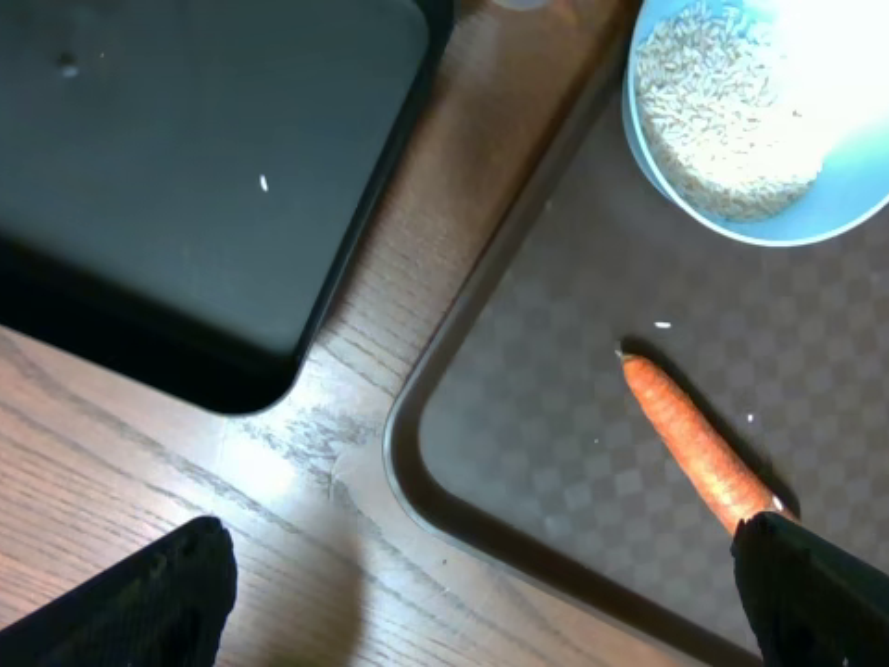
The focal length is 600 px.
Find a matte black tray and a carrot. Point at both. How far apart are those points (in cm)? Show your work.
Matte black tray: pixel (145, 147), depth ≈ 24.5 cm
Carrot: pixel (738, 497), depth ≈ 26.5 cm
Difference across the image ≈ 29.3 cm
Depth difference = 26.5 − 24.5 = 2.0 cm
Total distance = √(difference across the image² + depth difference²) = √(29.3² + 2.0²) = 29.4 cm
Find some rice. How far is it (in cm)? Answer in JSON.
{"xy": [725, 119], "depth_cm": 24.3}
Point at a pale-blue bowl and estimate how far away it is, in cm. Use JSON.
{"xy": [876, 43], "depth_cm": 23.2}
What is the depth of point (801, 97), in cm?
24.9
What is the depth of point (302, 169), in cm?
25.1
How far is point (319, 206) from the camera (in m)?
0.255
